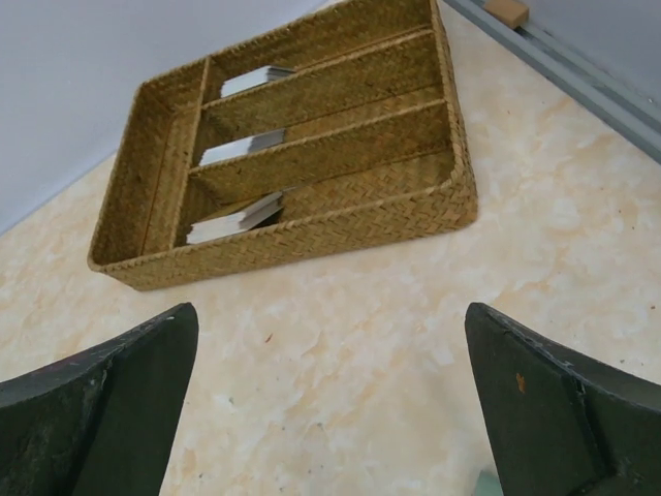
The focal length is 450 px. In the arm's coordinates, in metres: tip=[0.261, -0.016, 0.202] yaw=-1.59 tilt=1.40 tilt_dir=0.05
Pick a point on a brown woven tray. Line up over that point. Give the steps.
Brown woven tray: pixel (370, 222)
Where the gripper would land: (446, 410)
Gap right in the image ≈ -0.035 m
Gap up in the image ≈ 0.132 m
Image right, in the arm's axes = (cos(yaw), sin(yaw)) = (cos(-1.59), sin(-1.59)) = (-0.019, -1.000)
Image up, in the arm's axes = (-sin(yaw), cos(yaw)) = (1.000, -0.019)
Move = gap right × image right + gap up × image up = -0.035 × (-0.019, -1.000) + 0.132 × (1.000, -0.019) = (0.133, 0.032) m
Target = tip + move = (0.261, -0.016) + (0.133, 0.032) = (0.394, 0.016) m
Length of the move = √(0.133² + 0.032²) = 0.137 m
Lined up already (within 0.02 m)? 0.137 ≥ 0.02, so no
